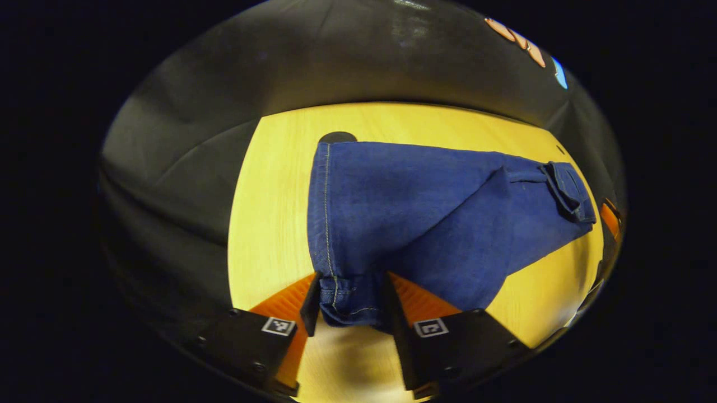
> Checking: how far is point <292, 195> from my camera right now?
20.0 centimetres
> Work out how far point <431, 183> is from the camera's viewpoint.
19.9 centimetres
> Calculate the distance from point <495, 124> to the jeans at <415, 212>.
39.1 centimetres
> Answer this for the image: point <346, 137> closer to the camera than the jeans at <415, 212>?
No
